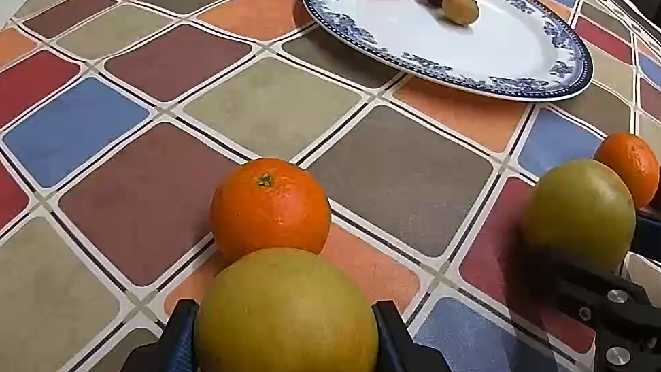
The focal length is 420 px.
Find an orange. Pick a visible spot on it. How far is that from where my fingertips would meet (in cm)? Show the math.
Where the fingertips would meet: pixel (284, 314), depth ≈ 13.1 cm
Orange: pixel (270, 209), depth ≈ 12.7 cm
Forward = object depth - fingertip depth = 12.7 - 13.1 = -0.4 cm
Right of the fingertips ≈ -0.4 cm
Down from the fingertips ≈ -3.4 cm
Total distance = √(forward² + right² + down²) = √((-0.4)² + (-0.4)² + (-3.4)²) = 3.4 cm
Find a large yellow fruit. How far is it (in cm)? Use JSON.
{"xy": [287, 355], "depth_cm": 8.4}
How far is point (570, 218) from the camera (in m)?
0.123
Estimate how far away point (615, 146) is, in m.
0.154
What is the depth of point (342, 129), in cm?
19.3
